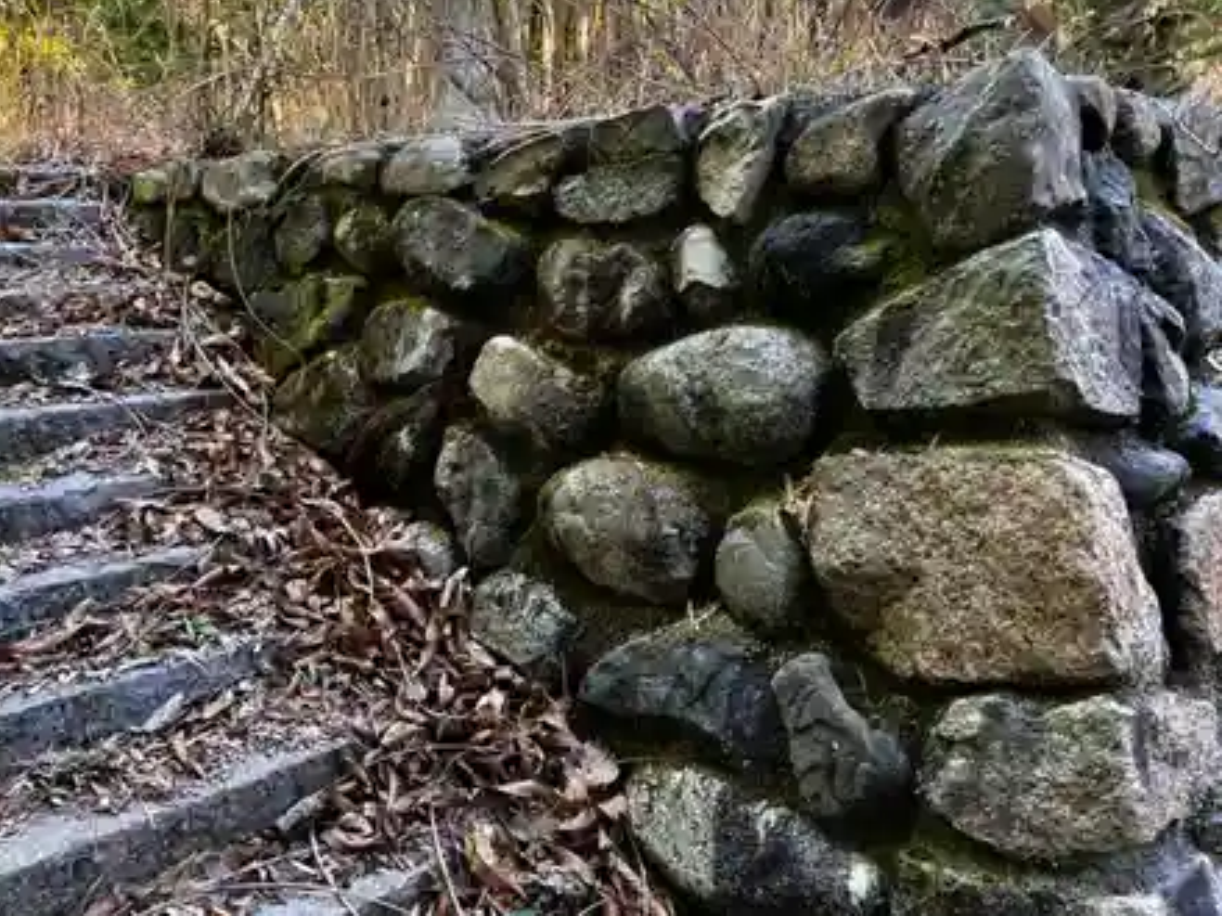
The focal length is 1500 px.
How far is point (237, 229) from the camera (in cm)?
332.1
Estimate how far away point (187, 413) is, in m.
3.06
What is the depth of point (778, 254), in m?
2.29
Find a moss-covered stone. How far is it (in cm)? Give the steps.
Location: (622, 190)
Opposite edges: (555, 204), (683, 176)
Size in the image = sqrt((683 - 555)**2 + (204 - 176)**2) = 131 px
Real size ~ 22.0 cm
Depth = focal length * real size / size in the image = 1500 * 22.0 / 131 = 251.9 cm
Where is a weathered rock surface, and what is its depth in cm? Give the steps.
Location: (986, 566)
Opposite edges: (814, 513), (1159, 619)
Size in the image = sqrt((1159 - 814)**2 + (619 - 513)**2) = 361 px
Real size ~ 48.6 cm
Depth = focal length * real size / size in the image = 1500 * 48.6 / 361 = 201.9 cm
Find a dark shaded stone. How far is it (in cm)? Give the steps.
Location: (1014, 338)
Opposite edges: (836, 349), (1176, 318)
Size in the image = sqrt((1176 - 836)**2 + (349 - 318)**2) = 341 px
Real size ~ 46.4 cm
Depth = focal length * real size / size in the image = 1500 * 46.4 / 341 = 204.1 cm
